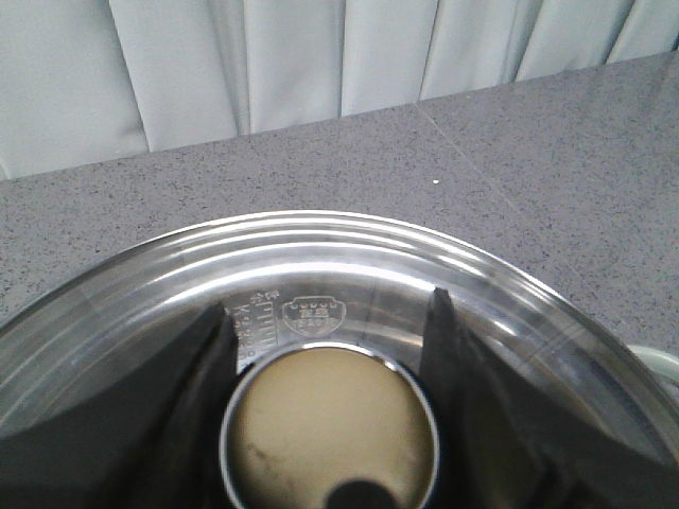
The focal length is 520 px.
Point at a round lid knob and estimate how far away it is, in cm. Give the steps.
Location: (331, 424)
Opposite edges: (222, 425), (437, 425)
Apparent size = 437 - 222 = 215 px
Actual size: about 3.9 cm
Depth = focal length * actual size / apparent size = 520 * 3.9 / 215 = 9.4 cm
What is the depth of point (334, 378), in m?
0.101
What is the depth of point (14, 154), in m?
0.427
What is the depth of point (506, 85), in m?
0.597
